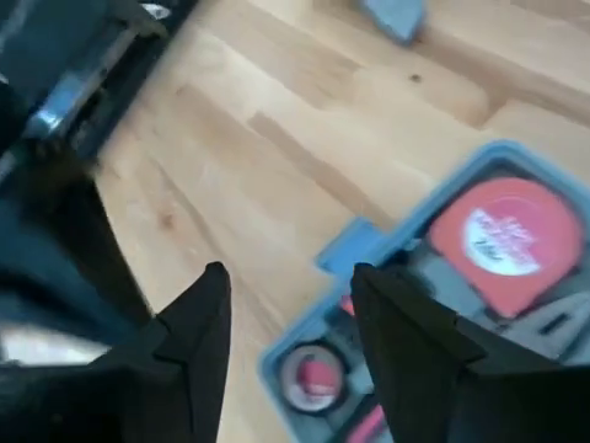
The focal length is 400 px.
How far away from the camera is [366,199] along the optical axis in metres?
0.28

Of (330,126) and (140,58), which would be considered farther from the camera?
(140,58)

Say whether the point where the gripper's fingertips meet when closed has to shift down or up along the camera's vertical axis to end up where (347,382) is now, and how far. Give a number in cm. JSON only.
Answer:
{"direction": "down", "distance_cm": 7.8}

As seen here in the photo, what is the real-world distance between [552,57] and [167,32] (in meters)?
0.37

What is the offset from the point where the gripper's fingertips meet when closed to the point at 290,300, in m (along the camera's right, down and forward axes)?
(-0.005, 0.039, 0.181)

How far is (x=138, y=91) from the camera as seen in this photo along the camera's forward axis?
45.6cm

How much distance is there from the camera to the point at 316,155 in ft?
1.02

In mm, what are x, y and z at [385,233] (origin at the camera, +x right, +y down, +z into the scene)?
(58, 8, 266)

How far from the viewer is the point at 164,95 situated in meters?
0.43

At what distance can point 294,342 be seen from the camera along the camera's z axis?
0.27 meters

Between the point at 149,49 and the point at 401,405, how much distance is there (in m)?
0.46

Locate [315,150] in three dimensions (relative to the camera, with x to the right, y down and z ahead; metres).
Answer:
(0.015, -0.055, 0.312)

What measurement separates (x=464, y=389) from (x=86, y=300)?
134mm

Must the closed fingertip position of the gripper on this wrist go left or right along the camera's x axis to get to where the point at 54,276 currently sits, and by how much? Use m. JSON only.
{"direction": "left", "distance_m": 0.091}

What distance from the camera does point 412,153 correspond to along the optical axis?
273 mm

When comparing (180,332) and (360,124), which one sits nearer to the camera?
(180,332)

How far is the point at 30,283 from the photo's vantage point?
142mm

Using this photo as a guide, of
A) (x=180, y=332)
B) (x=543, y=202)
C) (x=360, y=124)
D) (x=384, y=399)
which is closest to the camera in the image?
(x=180, y=332)

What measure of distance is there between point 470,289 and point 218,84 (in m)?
0.29

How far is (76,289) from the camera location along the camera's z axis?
0.472ft

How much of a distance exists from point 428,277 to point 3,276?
0.683 feet

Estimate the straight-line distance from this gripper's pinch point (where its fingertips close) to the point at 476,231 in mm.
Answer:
147

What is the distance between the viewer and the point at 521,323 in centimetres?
20.8

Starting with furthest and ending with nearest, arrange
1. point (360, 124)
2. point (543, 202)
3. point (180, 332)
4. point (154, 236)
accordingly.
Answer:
point (154, 236)
point (360, 124)
point (543, 202)
point (180, 332)

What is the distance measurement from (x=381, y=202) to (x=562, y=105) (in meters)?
0.11

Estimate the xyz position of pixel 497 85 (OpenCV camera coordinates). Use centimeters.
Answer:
(12.5, -8.4, 25.7)

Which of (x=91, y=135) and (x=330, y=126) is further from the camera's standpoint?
(x=91, y=135)
